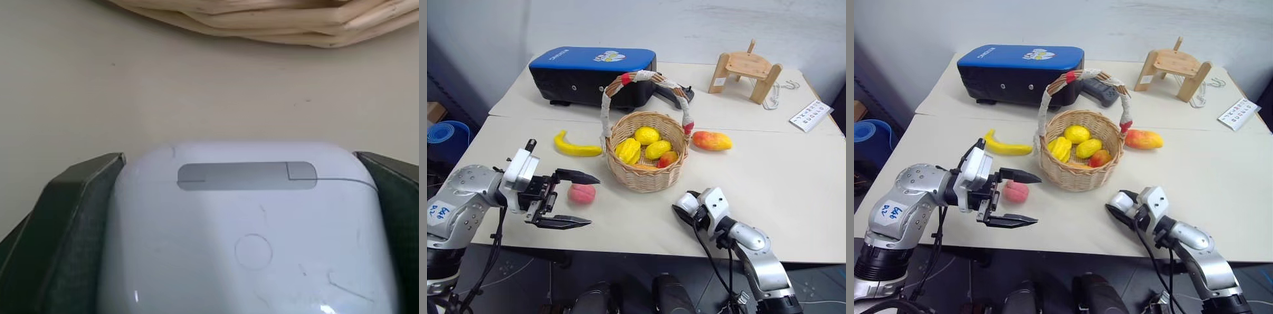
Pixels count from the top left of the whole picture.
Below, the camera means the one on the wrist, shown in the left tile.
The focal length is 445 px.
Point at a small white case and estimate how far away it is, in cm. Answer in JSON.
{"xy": [247, 264], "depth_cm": 7.2}
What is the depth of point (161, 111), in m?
0.120
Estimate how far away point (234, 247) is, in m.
0.073
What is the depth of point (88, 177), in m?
0.076
